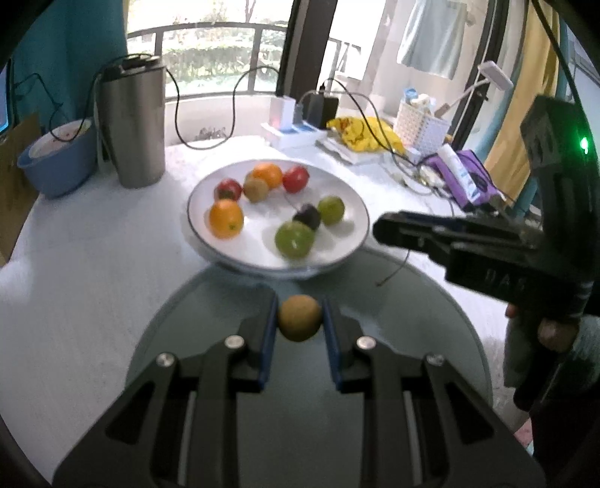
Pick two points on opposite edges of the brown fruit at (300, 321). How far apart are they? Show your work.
Real size ≈ 2.4 cm
Edges: (300, 294), (300, 342)
Apparent size = 342 − 294 = 48 px
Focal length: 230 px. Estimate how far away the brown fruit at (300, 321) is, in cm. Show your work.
Distance from the camera = focal length × real size / apparent size = 230 × 2.4 / 48 = 11.5 cm
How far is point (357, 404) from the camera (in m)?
0.127
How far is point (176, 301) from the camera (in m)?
0.157
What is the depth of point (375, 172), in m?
0.363
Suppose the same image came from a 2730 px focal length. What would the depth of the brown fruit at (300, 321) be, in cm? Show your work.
Distance from the camera = focal length × real size / apparent size = 2730 × 2.4 / 48 = 136.5 cm
